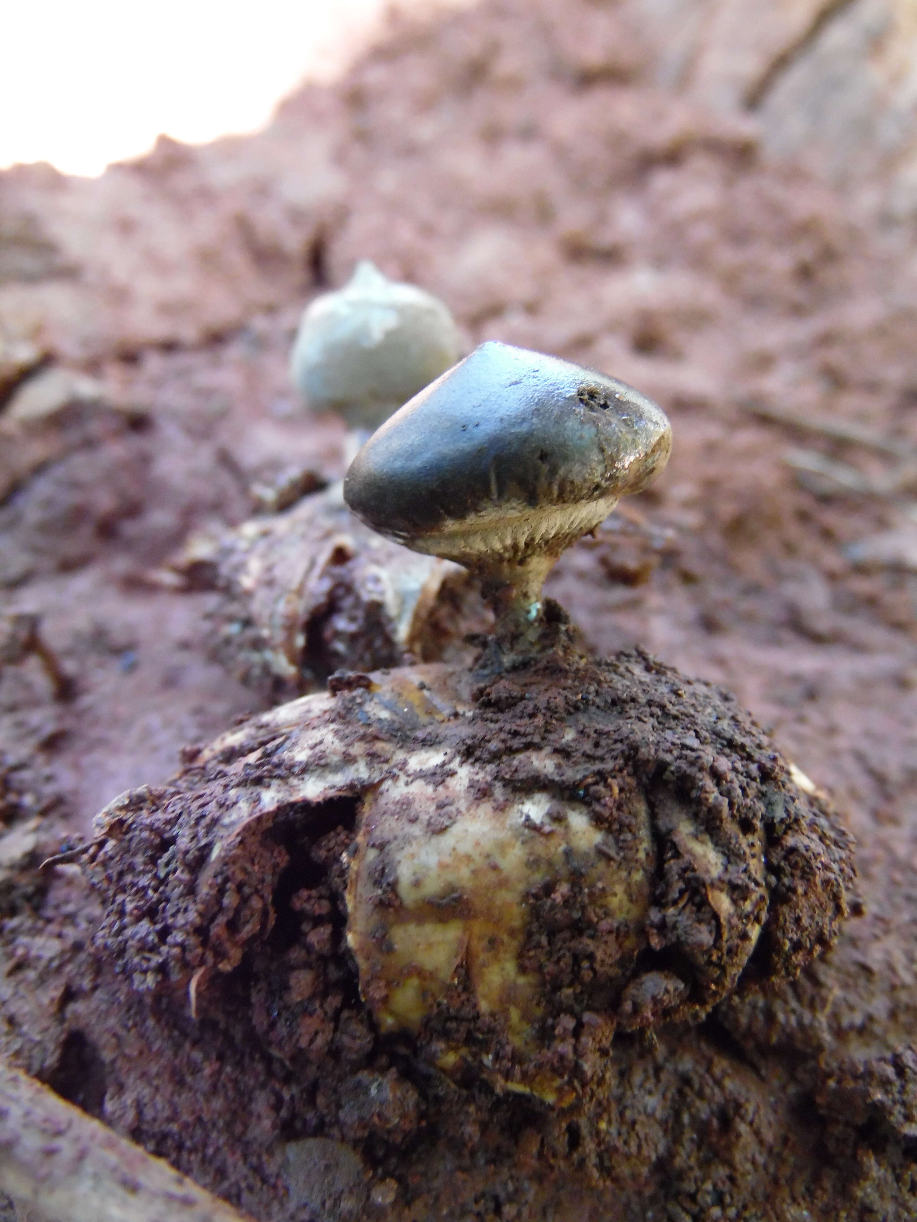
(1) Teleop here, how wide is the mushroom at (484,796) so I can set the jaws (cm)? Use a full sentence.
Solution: To fit around the mushroom at (484,796), the fingers should spread 3.8 cm.
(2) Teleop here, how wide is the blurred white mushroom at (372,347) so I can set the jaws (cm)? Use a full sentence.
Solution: To fit around the blurred white mushroom at (372,347), the fingers should spread 1.3 cm.
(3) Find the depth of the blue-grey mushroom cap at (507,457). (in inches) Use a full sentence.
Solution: The blue-grey mushroom cap at (507,457) sits 2.2 in from the camera.
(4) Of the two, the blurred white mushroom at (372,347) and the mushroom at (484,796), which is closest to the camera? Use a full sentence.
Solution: Weighing the blurred white mushroom at (372,347) against the mushroom at (484,796) for camera distance, the nearer is the mushroom.
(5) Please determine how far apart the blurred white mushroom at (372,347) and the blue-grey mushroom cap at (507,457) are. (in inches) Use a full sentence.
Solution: A straight line from the blurred white mushroom at (372,347) to the blue-grey mushroom cap at (507,457) would be 1.5 in long.
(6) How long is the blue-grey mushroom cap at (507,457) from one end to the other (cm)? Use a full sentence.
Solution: The object referred to as the blue-grey mushroom cap at (507,457) is roughly 1.6 cm long.
